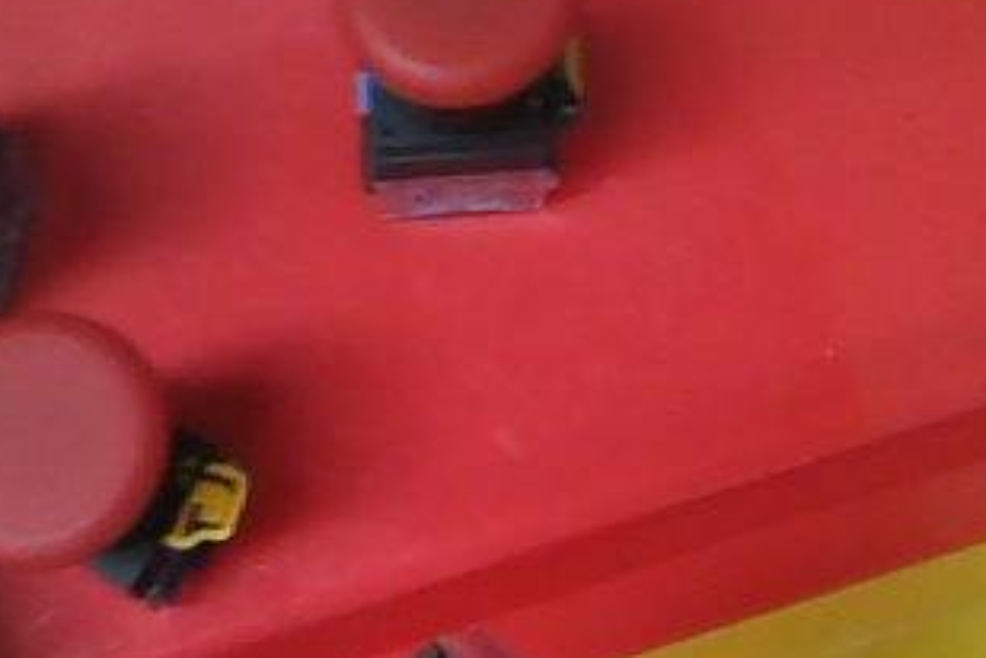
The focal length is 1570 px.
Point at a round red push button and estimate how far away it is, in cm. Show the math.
Location: (43, 432)
Endpoints: (32, 560), (47, 321)
Apparent size = √((47 - 32)² + (560 - 321)²) = 239 px
Physical size ≈ 3.5 cm
Depth = focal length × physical size / apparent size = 1570 × 3.5 / 239 = 23.0 cm
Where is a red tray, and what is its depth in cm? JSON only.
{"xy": [978, 212], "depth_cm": 30.9}
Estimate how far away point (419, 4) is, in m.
0.243
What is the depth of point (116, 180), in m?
0.314
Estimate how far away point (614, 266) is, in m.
0.308
